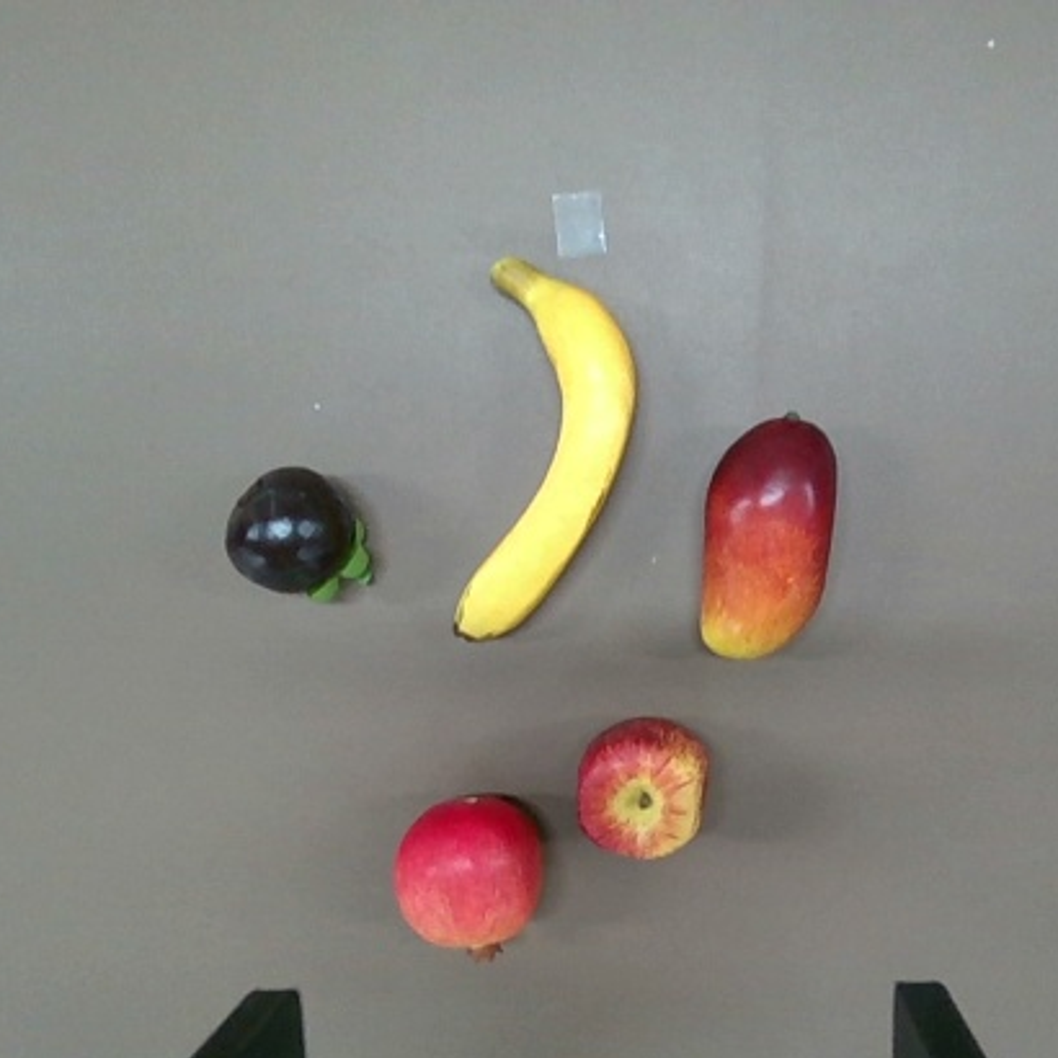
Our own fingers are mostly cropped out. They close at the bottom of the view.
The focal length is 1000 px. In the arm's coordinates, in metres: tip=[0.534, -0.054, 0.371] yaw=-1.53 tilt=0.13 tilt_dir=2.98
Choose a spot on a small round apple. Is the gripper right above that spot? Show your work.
Small round apple: pixel (646, 762)
Spot straight below the gripper: (668, 595)
Gap right in the image ≈ -0.010 m
Gap up in the image ≈ -0.075 m
Image right, in the arm's axes = (cos(yaw), sin(yaw)) = (cos(-1.53), sin(-1.53)) = (0.041, -0.999)
Image up, in the arm's axes = (-sin(yaw), cos(yaw)) = (0.999, 0.041)
Move = gap right × image right + gap up × image up = -0.010 × (0.041, -0.999) + (-0.075) × (0.999, 0.041) = (-0.075, 0.007) m
Goal = tip + move = (0.534, -0.054) + (-0.075, 0.007) = (0.459, -0.047) m
Length of the move = √((-0.075)² + 0.007²) = 0.075 m
Lined up (within 0.02 m)? 0.075 ≥ 0.02, so no
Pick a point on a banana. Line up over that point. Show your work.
Banana: pixel (589, 349)
Spot straight below the gripper: (668, 595)
Gap right in the image ≈ -0.035 m
Gap up in the image ≈ 0.126 m
Image right, in the arm's axes = (cos(yaw), sin(yaw)) = (cos(-1.53), sin(-1.53)) = (0.041, -0.999)
Image up, in the arm's axes = (-sin(yaw), cos(yaw)) = (0.999, 0.041)
Move = gap right × image right + gap up × image up = -0.035 × (0.041, -0.999) + 0.126 × (0.999, 0.041) = (0.124, 0.040) m
Goal = tip + move = (0.534, -0.054) + (0.124, 0.040) = (0.658, -0.014) m
Length of the move = √(0.124² + 0.040²) = 0.130 m
Lined up to begin with (within 0.02 m)? 0.130 ≥ 0.02, so no
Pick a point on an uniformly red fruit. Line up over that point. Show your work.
Uniformly red fruit: pixel (468, 858)
Spot straight below the gripper: (668, 595)
Gap right in the image ≈ -0.100 m
Gap up in the image ≈ -0.122 m
Image right, in the arm's axes = (cos(yaw), sin(yaw)) = (cos(-1.53), sin(-1.53)) = (0.041, -0.999)
Image up, in the arm's axes = (-sin(yaw), cos(yaw)) = (0.999, 0.041)
Move = gap right × image right + gap up × image up = -0.100 × (0.041, -0.999) + (-0.122) × (0.999, 0.041) = (-0.126, 0.095) m
Goal = tip + move = (0.534, -0.054) + (-0.126, 0.095) = (0.408, 0.041) m
Length of the move = √((-0.126)² + 0.095²) = 0.158 m
Lined up to begin with (within 0.02 m)? 0.158 ≥ 0.02, so no
